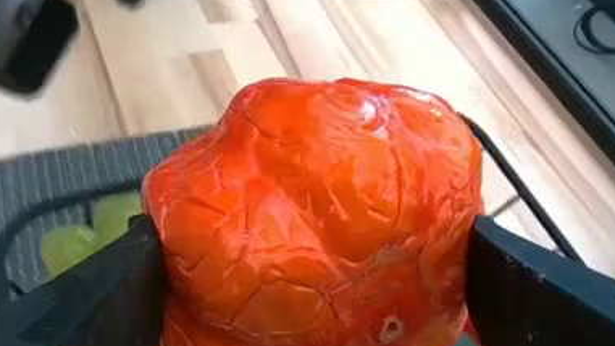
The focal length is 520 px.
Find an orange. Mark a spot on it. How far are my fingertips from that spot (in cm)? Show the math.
Where the fingertips would meet: at (322, 236), depth ≈ 10.9 cm
Orange: at (315, 202), depth ≈ 8.6 cm
Forward = object depth - fingertip depth = 8.6 - 10.9 = -2.3 cm
Right of the fingertips ≈ -0.3 cm
Down from the fingertips ≈ -0.9 cm
Distance = √(forward² + right² + down²) = √((-2.3)² + (-0.3)² + (-0.9)²) = 2.5 cm
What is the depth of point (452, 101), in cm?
45.8
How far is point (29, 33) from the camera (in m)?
0.146
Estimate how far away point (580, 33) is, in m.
2.124
